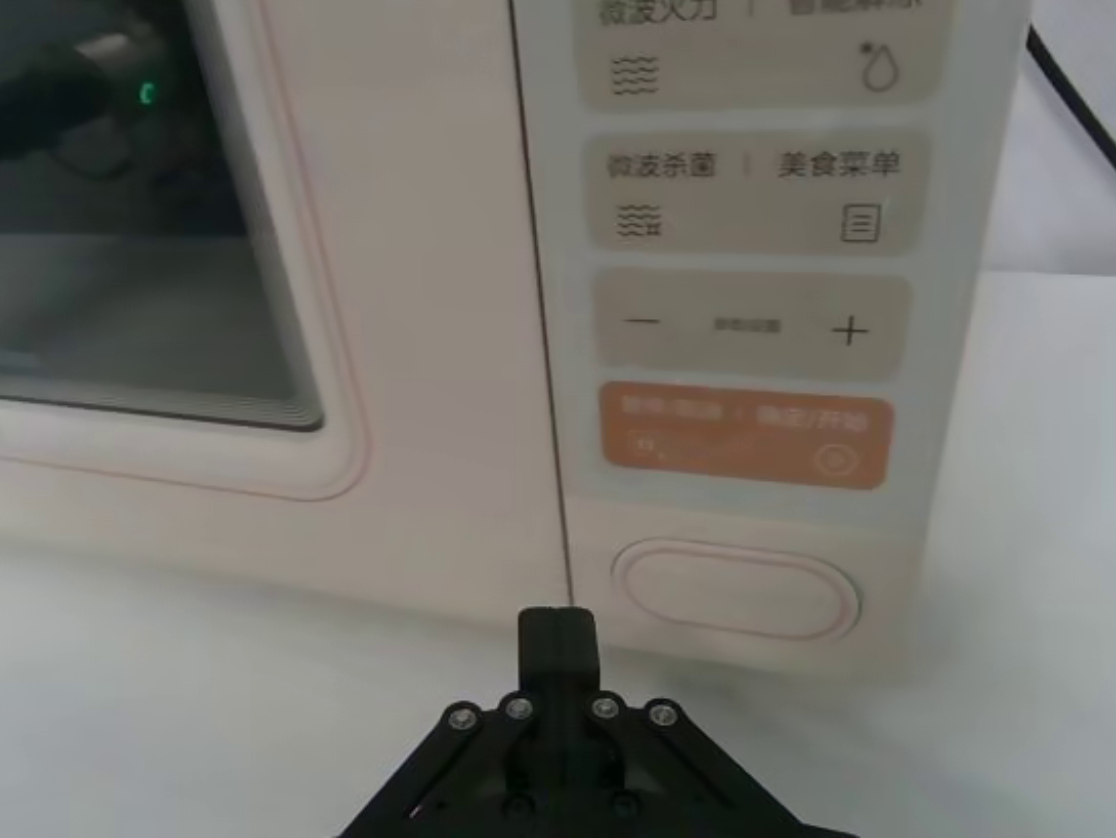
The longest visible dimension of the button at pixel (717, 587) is 6 centimetres.
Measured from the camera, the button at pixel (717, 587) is 19 centimetres away.
